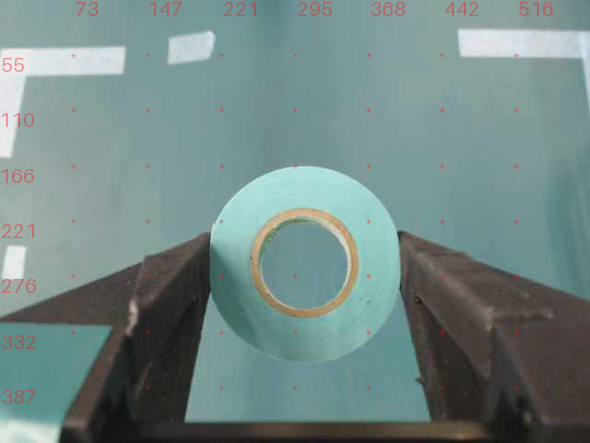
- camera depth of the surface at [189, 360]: 13.0 cm.
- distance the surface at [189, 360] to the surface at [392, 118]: 23.2 cm.
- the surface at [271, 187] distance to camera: 16.4 cm.
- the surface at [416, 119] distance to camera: 32.8 cm.
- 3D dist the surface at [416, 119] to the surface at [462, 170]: 3.8 cm.
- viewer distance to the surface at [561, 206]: 31.1 cm.
